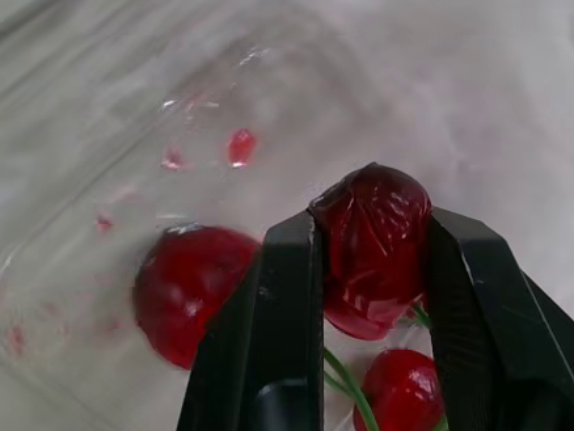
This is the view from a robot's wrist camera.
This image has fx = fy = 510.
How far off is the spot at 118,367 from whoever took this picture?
12.4cm
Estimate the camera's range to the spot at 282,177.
13.9cm
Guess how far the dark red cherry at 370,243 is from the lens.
8.6cm
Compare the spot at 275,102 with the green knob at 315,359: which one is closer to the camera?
no green knob visible
